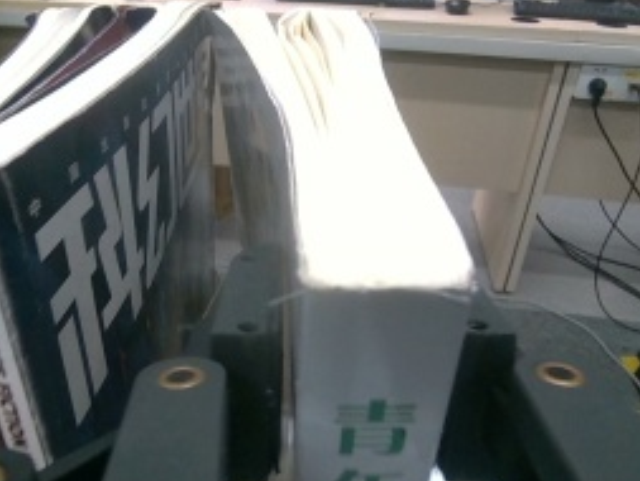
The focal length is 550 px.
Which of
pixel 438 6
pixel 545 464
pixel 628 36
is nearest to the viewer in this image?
pixel 545 464

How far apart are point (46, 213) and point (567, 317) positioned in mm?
1698

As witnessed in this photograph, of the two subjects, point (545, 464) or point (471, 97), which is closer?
point (545, 464)

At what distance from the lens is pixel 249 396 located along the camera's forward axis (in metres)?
0.075

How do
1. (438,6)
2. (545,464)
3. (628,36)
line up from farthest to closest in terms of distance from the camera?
1. (438,6)
2. (628,36)
3. (545,464)

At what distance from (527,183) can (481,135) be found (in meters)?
0.185

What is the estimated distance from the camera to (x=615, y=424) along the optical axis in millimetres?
63

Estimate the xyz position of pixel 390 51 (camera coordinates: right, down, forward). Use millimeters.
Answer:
(168, -453, 1344)

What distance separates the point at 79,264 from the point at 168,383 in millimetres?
26

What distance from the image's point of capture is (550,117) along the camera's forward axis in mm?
1380

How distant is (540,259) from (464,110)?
688 millimetres

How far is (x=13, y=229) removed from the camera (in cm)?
7.0

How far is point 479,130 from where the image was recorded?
142.8 centimetres

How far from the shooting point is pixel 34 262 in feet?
0.235

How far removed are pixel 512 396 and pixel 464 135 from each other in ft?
4.724

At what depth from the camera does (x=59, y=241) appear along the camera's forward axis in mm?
73

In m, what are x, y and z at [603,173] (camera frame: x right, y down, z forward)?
(0.718, -0.170, 1.439)

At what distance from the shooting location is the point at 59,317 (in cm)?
9.1

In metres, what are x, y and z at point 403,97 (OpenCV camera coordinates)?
(0.207, -0.358, 1.400)

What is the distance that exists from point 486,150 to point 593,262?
2.086 feet

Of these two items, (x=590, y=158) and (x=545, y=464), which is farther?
(x=590, y=158)

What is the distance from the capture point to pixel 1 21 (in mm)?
1387
